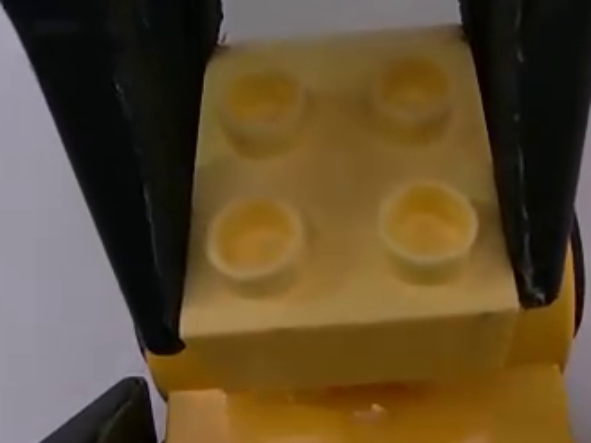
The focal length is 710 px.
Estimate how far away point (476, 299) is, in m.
0.072
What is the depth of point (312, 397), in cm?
9.2
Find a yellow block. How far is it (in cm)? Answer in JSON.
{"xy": [348, 267], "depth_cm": 7.4}
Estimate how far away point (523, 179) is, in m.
0.069
